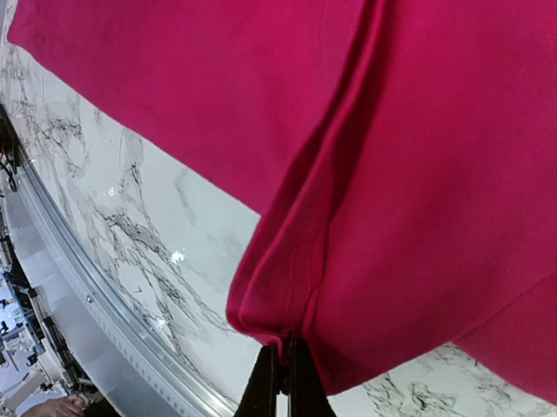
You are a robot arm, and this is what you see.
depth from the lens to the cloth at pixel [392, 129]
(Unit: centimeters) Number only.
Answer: 8.0
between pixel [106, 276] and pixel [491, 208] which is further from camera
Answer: pixel [106, 276]
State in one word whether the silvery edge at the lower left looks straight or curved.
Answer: Curved
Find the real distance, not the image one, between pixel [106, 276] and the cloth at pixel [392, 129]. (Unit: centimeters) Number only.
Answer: 26.2
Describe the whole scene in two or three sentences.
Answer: A large piece of bright pinkish-red fabric lies on a white surface with grey marble veining, and part of it is bunched up in a fold at the tip of a dark gripper. A silvery metallic edge runs along the lower left, with a cluttered, blurry background beyond it.
